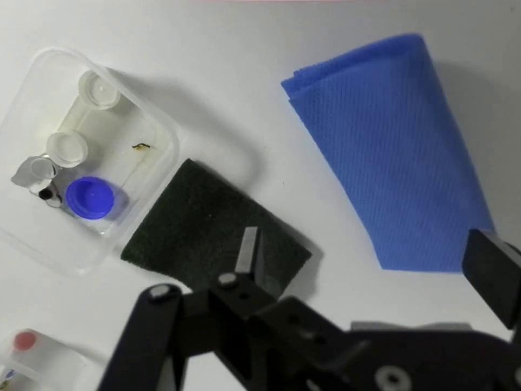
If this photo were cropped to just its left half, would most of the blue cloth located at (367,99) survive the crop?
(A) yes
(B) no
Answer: B
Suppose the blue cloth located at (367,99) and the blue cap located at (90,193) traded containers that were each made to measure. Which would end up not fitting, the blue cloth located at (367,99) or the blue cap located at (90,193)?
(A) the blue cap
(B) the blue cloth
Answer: B
